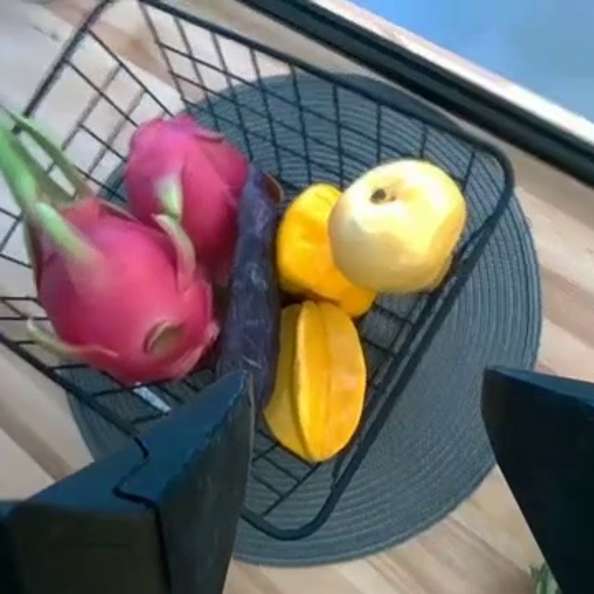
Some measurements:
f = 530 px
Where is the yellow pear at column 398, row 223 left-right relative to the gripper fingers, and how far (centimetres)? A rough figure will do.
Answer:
3 right
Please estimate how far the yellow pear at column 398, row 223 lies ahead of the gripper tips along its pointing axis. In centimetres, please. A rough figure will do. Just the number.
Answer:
17
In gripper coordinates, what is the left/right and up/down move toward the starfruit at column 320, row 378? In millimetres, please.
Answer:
12 left; 107 down
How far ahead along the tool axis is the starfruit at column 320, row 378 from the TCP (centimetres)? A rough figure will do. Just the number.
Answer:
20
